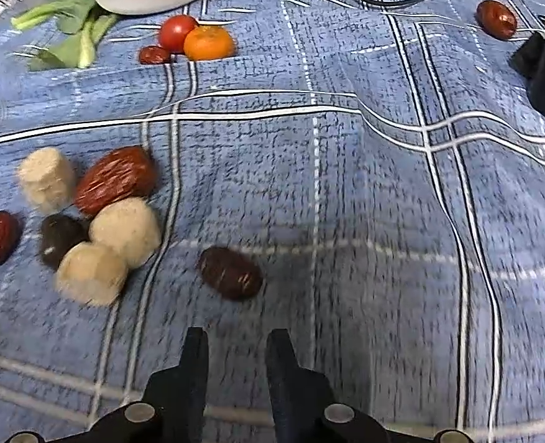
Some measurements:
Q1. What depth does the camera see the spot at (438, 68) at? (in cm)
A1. 20.0 cm

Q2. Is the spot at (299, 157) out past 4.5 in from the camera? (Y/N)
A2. Y

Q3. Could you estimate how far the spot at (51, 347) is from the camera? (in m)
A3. 0.144 m

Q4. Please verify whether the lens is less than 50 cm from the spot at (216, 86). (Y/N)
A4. Y

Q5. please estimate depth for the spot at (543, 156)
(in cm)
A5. 17.3 cm

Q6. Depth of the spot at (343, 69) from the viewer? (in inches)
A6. 8.5 in

